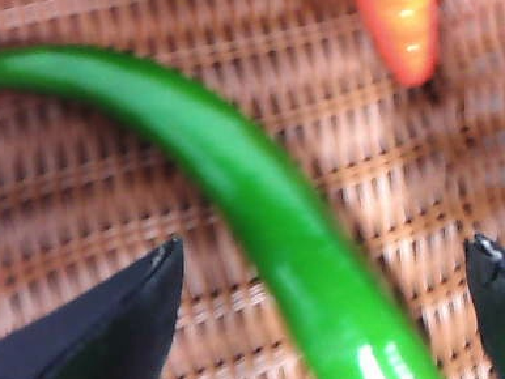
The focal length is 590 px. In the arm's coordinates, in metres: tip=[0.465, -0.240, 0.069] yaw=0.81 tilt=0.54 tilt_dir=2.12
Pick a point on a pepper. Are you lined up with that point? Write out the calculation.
Pepper: pixel (280, 216)
Where the gripper would land: (320, 255)
Offset right in the image ~ -0.009 m
Offset up in the image ~ 0.009 m
Image right, in the arm's axes = (cos(yaw), sin(yaw)) = (cos(0.81), sin(0.81)) = (0.689, 0.724)
Image up, in the arm's axes = (-sin(yaw), cos(yaw)) = (-0.724, 0.689)
Move = offset right * image right + offset up * image up = -0.009 * (0.689, 0.724) + 0.009 * (-0.724, 0.689) = (-0.013, 0.000) m
Goal = tip + move = (0.465, -0.240) + (-0.013, 0.000) = (0.452, -0.240) m
Length of the move = sqrt((-0.013)**2 + 0.000**2) = 0.013 m
Lined up (within 0.02 m)? 0.013 < 0.02, so yes
